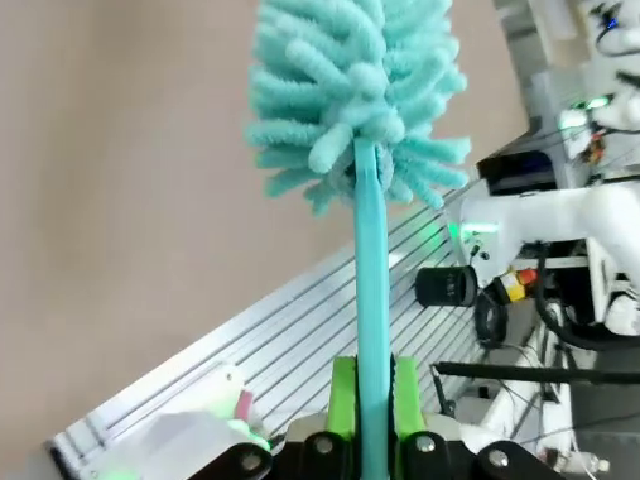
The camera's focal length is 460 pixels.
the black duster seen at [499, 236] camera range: can't see any black duster
the duster seen at [355, 61] depth: 134mm
